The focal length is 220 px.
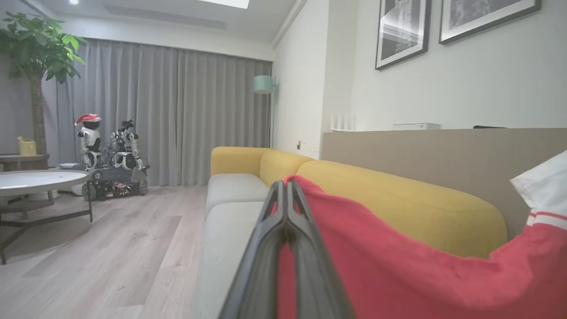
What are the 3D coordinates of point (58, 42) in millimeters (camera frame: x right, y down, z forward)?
(-2488, -1402, 2213)

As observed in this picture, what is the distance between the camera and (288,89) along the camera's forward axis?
2.770 m

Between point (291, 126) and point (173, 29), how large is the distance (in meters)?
2.365

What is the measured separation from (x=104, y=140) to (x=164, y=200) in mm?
1480

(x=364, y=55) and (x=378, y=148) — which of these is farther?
(x=364, y=55)

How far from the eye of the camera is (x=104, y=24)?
286.2 cm

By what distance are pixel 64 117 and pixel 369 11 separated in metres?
4.030

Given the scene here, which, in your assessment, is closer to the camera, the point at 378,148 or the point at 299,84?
the point at 378,148

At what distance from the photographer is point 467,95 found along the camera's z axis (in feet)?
3.335

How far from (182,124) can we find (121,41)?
1391mm

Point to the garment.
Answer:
[399,274]

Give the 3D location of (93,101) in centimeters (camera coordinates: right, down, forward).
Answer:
(-274.8, -97.3, 300.1)

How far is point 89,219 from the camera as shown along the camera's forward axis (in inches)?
76.26

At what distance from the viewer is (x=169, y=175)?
340.8 cm

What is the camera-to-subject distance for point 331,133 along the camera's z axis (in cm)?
175.7

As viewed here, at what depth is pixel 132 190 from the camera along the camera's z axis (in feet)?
9.044

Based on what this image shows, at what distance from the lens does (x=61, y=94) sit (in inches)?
112.81

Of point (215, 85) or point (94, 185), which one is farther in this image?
point (215, 85)
